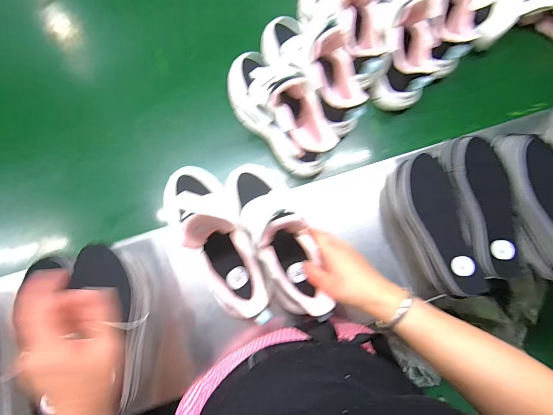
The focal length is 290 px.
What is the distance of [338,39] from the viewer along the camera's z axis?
435mm

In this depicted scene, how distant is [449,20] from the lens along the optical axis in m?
0.52

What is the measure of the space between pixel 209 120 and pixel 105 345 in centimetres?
39.3

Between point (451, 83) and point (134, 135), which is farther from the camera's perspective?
point (451, 83)

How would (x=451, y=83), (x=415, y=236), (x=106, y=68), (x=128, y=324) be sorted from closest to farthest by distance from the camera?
(x=128, y=324)
(x=415, y=236)
(x=106, y=68)
(x=451, y=83)

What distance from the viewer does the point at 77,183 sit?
1.610ft

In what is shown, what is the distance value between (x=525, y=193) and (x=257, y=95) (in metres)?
0.43

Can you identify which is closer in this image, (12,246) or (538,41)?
(12,246)

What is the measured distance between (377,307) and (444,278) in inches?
6.71

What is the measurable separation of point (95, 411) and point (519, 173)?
1.966 ft

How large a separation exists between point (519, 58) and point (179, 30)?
2.286 feet

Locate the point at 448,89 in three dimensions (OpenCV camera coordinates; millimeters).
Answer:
(340, -234, 589)

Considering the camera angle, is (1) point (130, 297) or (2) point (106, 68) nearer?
(1) point (130, 297)

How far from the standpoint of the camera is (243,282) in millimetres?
423

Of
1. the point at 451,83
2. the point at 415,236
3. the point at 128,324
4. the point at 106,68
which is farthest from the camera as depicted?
the point at 451,83

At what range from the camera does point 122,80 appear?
0.50m

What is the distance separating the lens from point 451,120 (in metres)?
0.56

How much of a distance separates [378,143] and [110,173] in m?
0.48

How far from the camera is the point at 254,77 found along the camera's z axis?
0.48 metres

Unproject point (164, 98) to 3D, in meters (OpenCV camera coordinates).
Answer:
(-0.200, -0.193, 0.512)

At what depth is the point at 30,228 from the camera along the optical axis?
0.46m

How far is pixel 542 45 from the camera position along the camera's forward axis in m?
0.63

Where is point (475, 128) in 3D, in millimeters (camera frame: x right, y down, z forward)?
(366, -147, 550)
